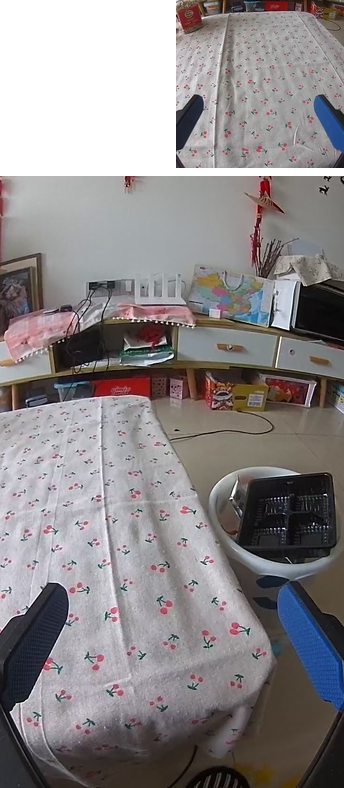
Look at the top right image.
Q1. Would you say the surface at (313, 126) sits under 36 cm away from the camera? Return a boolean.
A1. True

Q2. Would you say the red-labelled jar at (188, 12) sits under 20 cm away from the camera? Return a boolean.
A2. False

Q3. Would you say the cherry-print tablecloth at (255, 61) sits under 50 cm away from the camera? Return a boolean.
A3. True

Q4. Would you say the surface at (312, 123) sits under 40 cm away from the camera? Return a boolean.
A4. True

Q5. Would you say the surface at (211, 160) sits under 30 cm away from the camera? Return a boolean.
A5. True

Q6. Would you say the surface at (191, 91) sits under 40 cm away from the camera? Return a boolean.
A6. True

